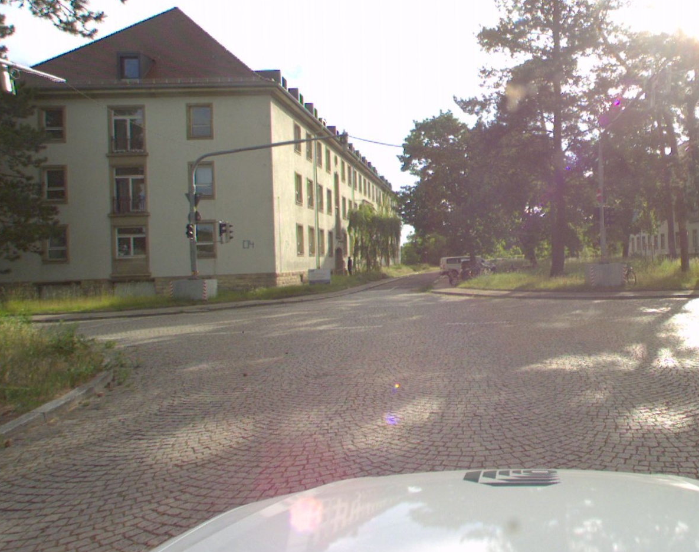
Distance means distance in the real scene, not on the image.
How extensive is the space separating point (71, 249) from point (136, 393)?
108ft

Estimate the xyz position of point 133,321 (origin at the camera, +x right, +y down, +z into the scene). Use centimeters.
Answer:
(-617, 134, 1990)

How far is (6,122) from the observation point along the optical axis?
39.1m

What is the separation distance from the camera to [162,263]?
3766 centimetres

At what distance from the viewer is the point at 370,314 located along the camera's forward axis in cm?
1689

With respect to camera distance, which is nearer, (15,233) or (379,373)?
(379,373)

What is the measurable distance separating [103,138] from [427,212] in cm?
2040

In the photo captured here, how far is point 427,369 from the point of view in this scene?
8.01m

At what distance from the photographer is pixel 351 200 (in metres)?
59.0

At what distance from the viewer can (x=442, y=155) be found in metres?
42.7

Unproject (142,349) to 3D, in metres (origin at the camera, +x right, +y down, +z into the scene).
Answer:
(-3.82, 1.41, 12.85)

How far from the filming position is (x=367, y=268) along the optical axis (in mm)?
56217

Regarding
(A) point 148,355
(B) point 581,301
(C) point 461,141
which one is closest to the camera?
(A) point 148,355

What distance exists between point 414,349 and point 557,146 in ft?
77.8

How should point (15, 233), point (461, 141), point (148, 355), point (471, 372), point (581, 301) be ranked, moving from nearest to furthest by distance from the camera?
point (471, 372) < point (148, 355) < point (581, 301) < point (15, 233) < point (461, 141)

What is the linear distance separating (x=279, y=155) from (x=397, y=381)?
31.7 meters

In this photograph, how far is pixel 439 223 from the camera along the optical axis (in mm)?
43449

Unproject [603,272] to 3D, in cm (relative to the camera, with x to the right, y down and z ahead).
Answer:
(1031, -11, 2156)

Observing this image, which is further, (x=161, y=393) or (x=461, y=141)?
(x=461, y=141)

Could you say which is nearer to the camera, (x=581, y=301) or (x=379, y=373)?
(x=379, y=373)

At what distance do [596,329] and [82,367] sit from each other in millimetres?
8549

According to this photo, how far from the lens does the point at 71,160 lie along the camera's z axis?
38.6 metres

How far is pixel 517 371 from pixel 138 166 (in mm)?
34398
